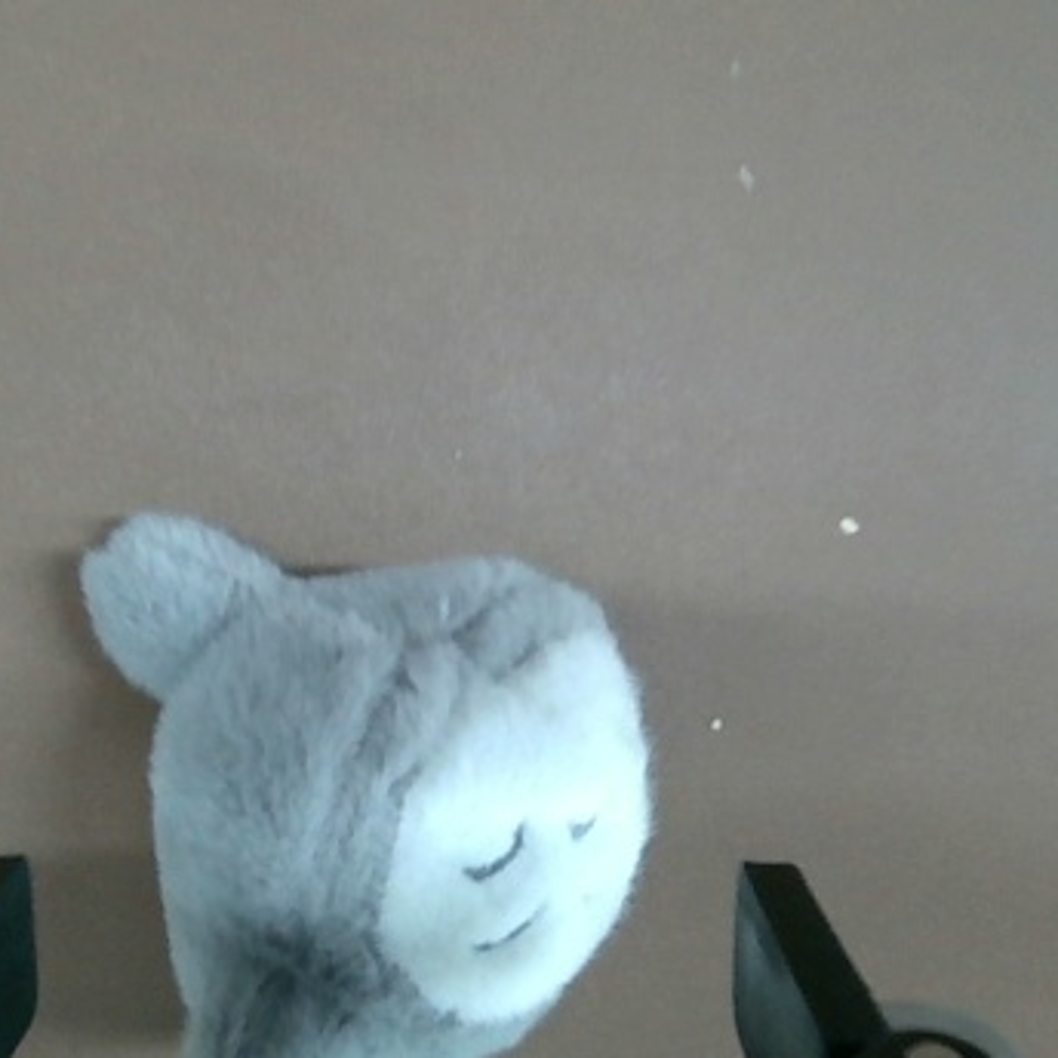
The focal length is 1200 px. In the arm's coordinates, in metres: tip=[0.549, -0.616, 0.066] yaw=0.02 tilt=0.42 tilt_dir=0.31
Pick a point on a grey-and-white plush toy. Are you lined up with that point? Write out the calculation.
Grey-and-white plush toy: at (398, 767)
Spot straight below the gripper: (383, 931)
Offset right in the image ≈ 0.001 m
Offset up in the image ≈ 0.023 m
Image right, in the arm's axes = (cos(yaw), sin(yaw)) = (cos(0.02), sin(0.02)) = (1.000, 0.020)
Image up, in the arm's axes = (-sin(yaw), cos(yaw)) = (-0.020, 1.000)
Move = offset right × image right + offset up × image up = 0.001 × (1.000, 0.020) + 0.023 × (-0.020, 1.000) = (0.001, 0.023) m
Target = tip + move = (0.549, -0.616) + (0.001, 0.023) = (0.550, -0.593) m
Distance to move = √(0.001² + 0.023²) = 0.023 m
Lined up (within 0.02 m)? 0.023 ≥ 0.02, so no
